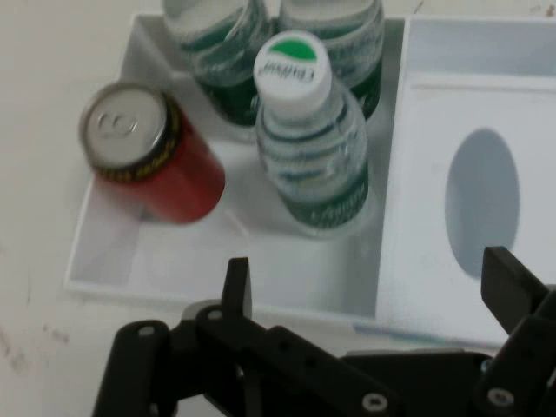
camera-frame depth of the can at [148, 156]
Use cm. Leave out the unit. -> 30.3
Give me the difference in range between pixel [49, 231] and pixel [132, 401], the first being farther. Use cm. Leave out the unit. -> 32.6
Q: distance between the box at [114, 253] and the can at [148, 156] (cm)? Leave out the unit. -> 10.6
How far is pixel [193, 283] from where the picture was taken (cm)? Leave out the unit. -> 38.9
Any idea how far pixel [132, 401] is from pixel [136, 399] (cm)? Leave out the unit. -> 0.1
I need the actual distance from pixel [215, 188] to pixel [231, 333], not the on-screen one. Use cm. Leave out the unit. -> 26.7
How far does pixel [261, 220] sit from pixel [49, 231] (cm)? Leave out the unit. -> 17.6
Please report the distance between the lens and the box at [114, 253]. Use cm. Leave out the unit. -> 37.7
